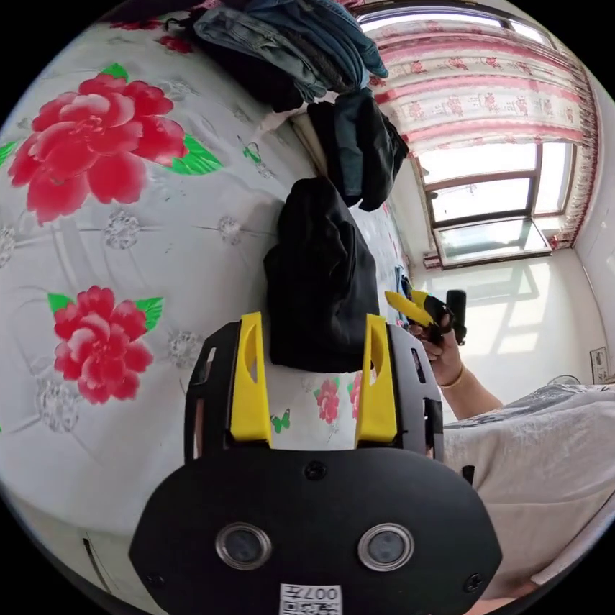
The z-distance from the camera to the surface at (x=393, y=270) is 119.0 cm.
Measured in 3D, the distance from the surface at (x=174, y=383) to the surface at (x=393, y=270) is 127.4 cm.
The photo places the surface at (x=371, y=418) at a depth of 6.2 cm.
